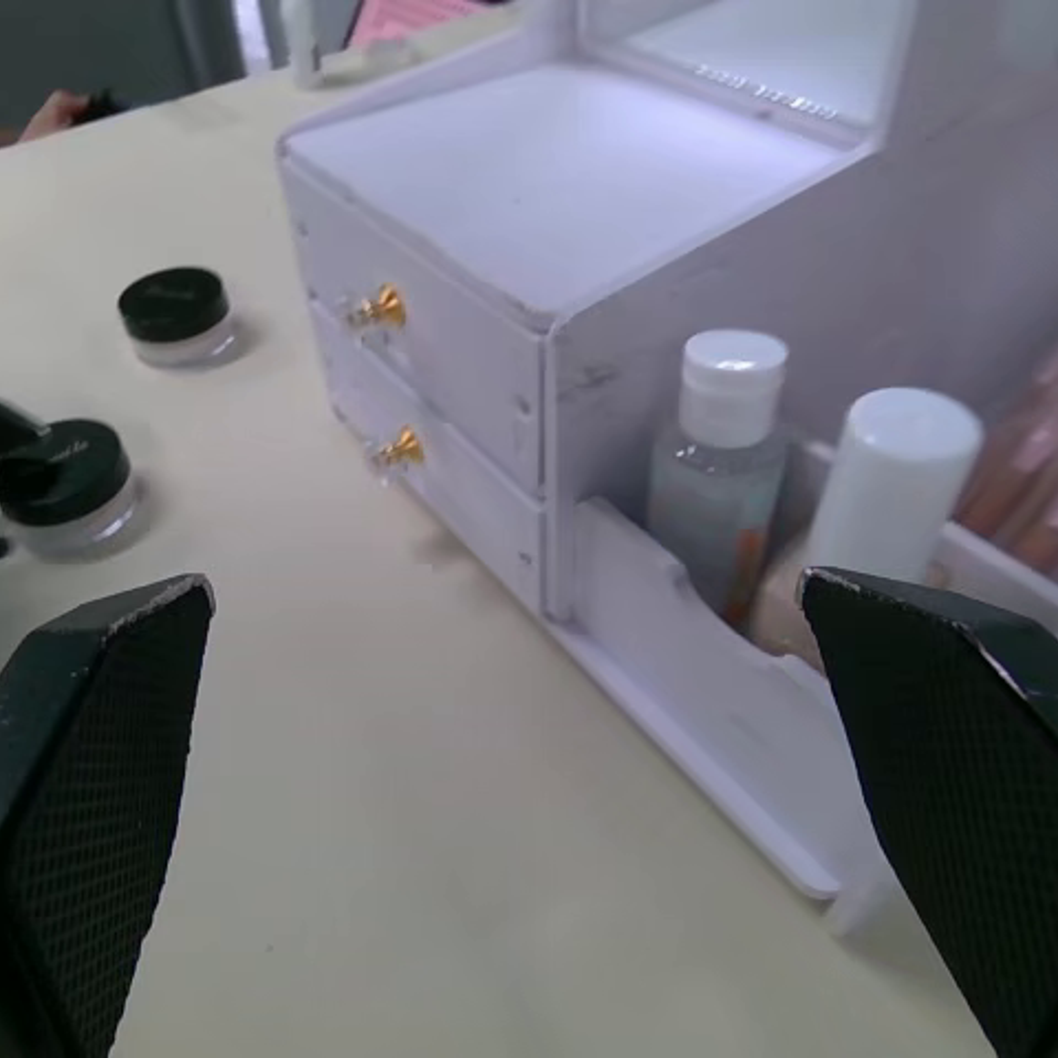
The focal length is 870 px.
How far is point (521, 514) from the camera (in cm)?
25.0
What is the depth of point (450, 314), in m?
0.235
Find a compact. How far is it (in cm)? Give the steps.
Pixel: (67, 490)
Opposite edges: (11, 521), (126, 456)
Size in pixels = sqrt((126 - 11)**2 + (521 - 456)**2) = 132 px
Actual size ~ 4.7 cm
Depth = focal length * actual size / size in pixels = 870 * 4.7 / 132 = 31.0 cm
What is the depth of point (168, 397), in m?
0.400
